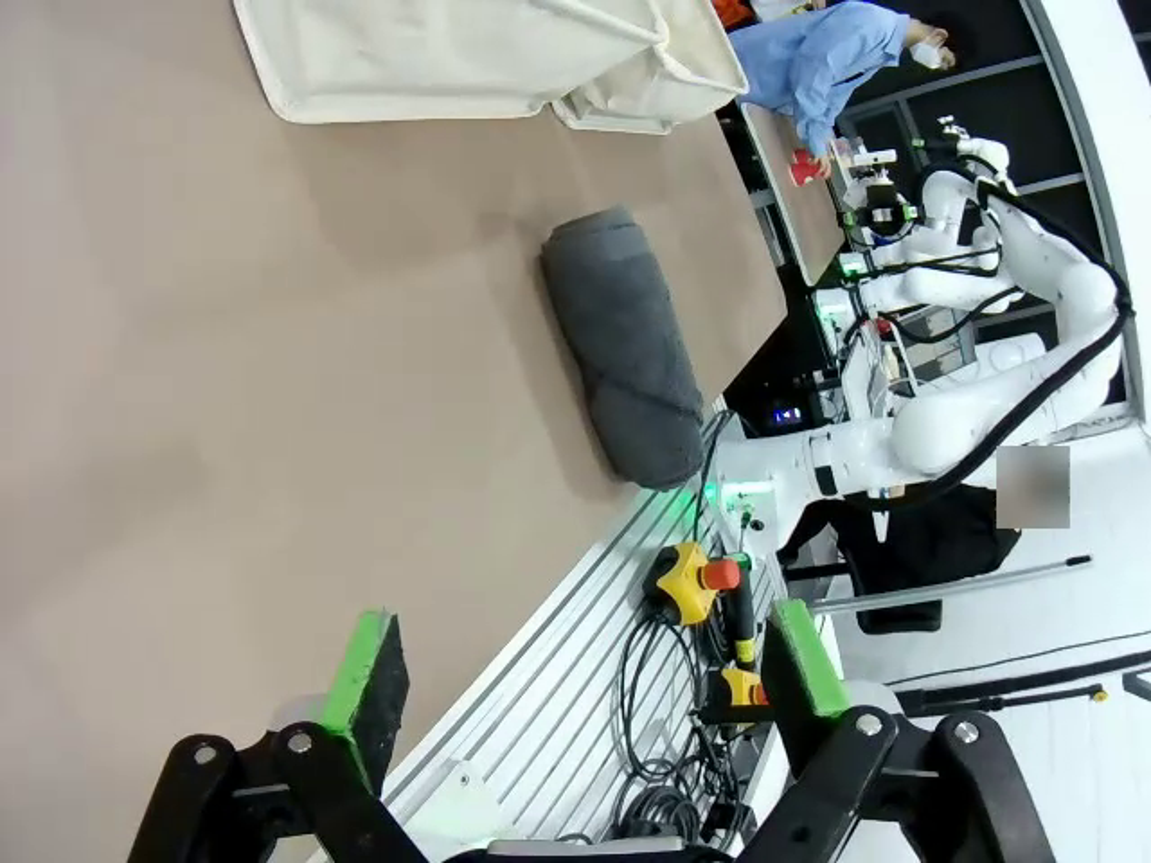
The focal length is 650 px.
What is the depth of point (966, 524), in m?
2.03
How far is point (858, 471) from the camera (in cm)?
89.5
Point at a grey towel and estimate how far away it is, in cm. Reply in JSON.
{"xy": [624, 344], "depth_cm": 44.4}
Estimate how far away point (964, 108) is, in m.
3.17
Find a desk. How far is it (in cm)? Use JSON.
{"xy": [236, 398], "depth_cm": 26.1}
